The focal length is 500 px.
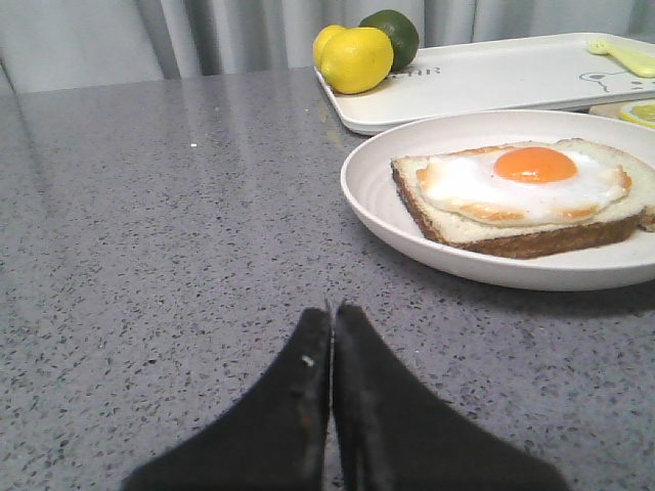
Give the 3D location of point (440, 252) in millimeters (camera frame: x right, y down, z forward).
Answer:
(46, 12, 207)

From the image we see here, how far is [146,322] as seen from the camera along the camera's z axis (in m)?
0.225

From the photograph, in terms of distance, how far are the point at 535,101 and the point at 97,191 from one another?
346 mm

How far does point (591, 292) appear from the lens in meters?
0.219

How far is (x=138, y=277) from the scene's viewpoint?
257mm

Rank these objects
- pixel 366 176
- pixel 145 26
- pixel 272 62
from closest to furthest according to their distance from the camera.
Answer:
1. pixel 366 176
2. pixel 145 26
3. pixel 272 62

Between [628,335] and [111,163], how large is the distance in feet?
1.220

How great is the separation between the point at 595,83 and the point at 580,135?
0.199m

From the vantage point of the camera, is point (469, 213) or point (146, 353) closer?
point (146, 353)

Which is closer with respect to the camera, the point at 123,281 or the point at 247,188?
the point at 123,281

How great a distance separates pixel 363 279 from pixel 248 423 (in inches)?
6.76

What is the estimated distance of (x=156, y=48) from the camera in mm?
658

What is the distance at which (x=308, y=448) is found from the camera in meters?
0.066

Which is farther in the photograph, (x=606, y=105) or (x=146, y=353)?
(x=606, y=105)

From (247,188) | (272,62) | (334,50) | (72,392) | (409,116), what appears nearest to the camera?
(72,392)

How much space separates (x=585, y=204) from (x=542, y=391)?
106mm

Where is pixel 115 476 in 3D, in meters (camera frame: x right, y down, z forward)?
(-0.067, 0.080, 0.160)

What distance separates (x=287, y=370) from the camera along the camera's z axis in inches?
3.49

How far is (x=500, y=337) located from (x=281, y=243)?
12.4 cm

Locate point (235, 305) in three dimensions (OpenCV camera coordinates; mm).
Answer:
(-42, 38, 230)

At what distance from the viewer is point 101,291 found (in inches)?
9.81

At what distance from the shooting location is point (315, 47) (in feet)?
1.872

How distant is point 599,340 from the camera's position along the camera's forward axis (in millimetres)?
194
